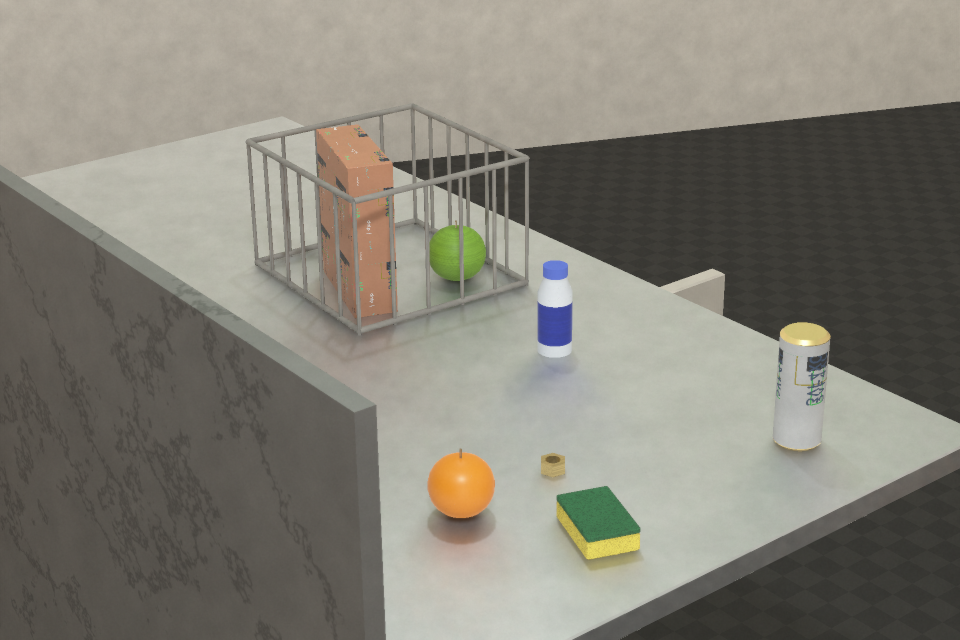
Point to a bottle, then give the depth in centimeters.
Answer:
(555,311), 201.6 centimeters

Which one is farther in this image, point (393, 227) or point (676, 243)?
point (676, 243)

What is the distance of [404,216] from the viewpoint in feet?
8.114

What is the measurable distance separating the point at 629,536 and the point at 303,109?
11.621 feet

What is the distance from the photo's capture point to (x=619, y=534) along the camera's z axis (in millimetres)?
1636

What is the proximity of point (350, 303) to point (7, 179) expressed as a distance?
554mm

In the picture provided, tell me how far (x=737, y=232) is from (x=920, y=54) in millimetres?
1348

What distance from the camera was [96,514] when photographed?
1.762 meters

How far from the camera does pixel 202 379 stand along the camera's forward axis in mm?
1457

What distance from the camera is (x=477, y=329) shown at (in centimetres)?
211.8

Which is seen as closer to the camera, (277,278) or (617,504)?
(617,504)

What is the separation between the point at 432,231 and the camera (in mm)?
2404

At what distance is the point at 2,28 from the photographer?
4.672 meters

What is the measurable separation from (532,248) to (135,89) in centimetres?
276.9

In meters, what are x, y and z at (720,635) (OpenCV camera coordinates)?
(0.420, 0.551, 2.929)

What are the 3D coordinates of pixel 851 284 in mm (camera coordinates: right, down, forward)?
(950, -91, 4290)

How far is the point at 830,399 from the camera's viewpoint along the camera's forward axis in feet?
6.354

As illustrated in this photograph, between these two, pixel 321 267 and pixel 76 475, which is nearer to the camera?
pixel 76 475

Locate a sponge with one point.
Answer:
[598,522]
